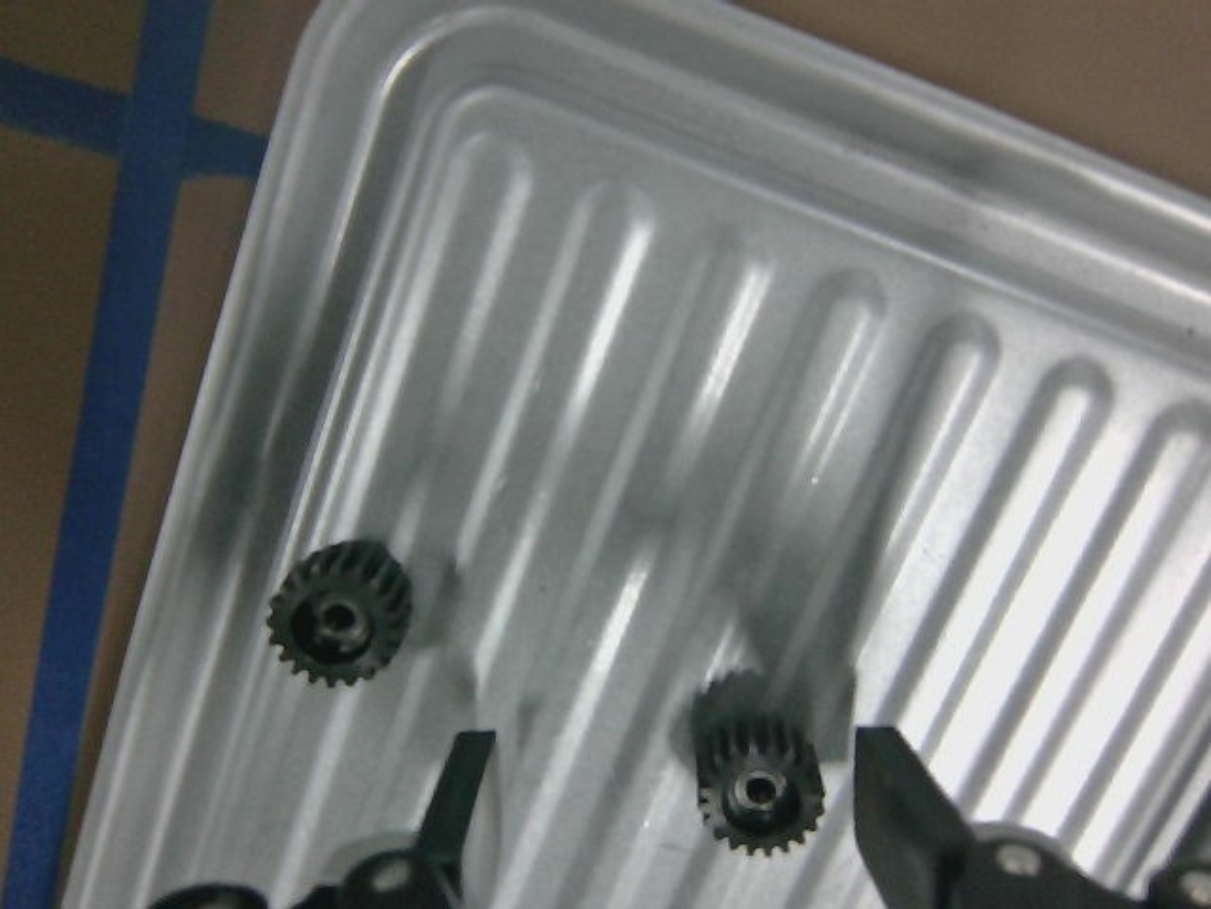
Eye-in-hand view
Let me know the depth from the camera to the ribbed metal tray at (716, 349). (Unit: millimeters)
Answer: I'd estimate 144 mm.
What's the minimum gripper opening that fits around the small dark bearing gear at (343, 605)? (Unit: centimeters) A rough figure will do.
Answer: I'd put it at 2 cm.
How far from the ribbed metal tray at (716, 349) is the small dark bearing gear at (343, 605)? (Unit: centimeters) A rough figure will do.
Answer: approx 7 cm
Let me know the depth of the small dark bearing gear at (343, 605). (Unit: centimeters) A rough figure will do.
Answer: Its depth is about 14 cm.
